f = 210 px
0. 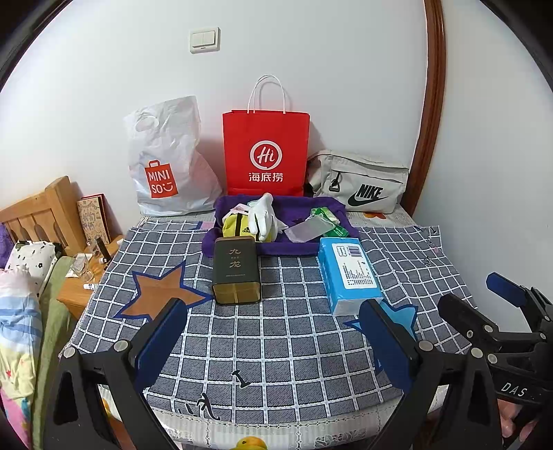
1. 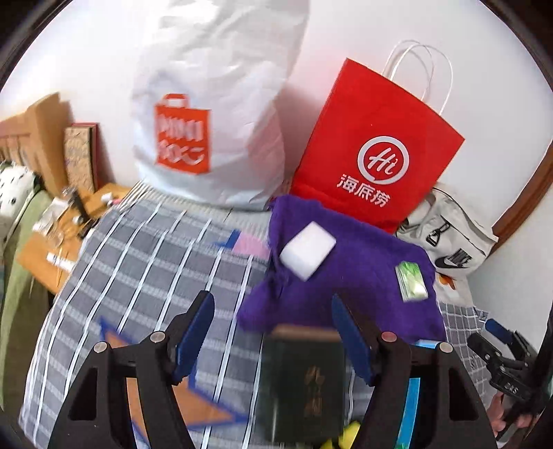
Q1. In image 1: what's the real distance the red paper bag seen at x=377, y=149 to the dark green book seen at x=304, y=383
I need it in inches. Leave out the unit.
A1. 12.3

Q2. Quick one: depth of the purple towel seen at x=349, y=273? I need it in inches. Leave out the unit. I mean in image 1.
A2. 12.8

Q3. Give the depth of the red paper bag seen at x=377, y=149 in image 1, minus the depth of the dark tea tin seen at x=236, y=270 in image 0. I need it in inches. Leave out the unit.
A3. -3.2

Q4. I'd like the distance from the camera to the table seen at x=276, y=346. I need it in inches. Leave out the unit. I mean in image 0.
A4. 12.0

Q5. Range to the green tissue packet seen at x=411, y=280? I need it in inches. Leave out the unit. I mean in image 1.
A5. 12.8

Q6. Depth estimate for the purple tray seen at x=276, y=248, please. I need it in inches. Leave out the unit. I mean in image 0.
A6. 17.5

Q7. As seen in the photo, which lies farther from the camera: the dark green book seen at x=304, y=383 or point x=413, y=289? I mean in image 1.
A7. point x=413, y=289

